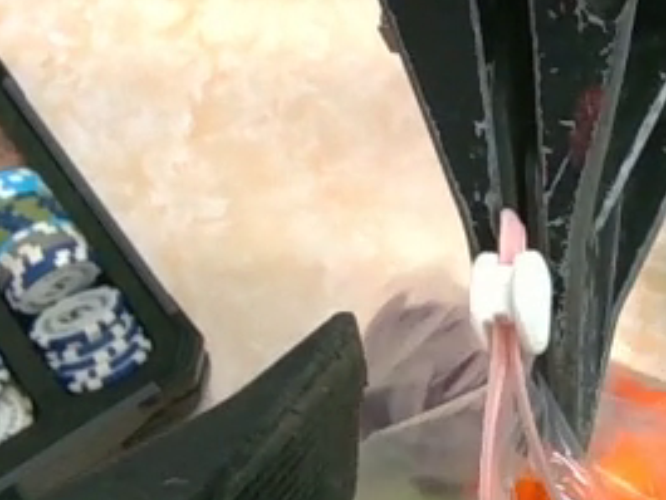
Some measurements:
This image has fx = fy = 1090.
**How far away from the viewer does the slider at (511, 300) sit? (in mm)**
167 mm

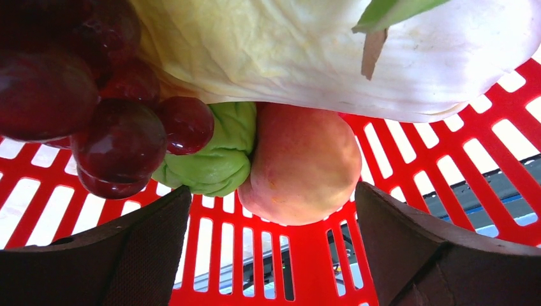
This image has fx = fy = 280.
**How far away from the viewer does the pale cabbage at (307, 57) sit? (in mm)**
80 mm

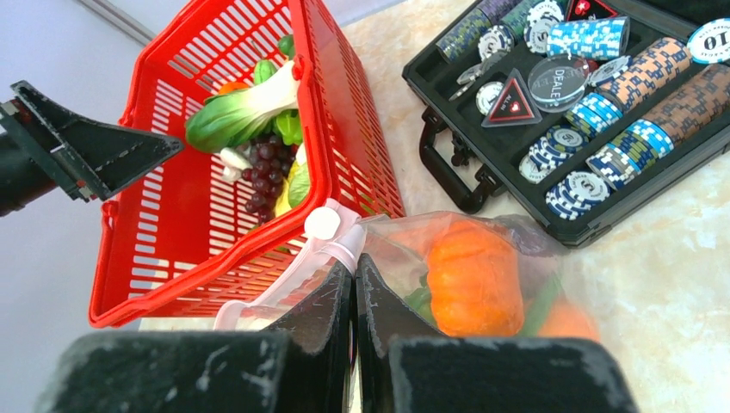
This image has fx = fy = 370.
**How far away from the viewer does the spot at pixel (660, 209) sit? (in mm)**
352 mm

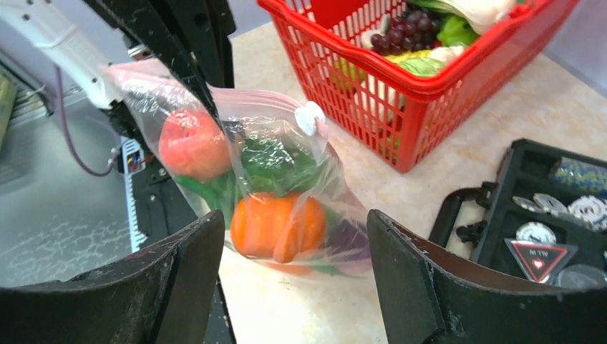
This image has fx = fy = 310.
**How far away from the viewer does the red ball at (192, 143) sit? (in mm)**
247 mm

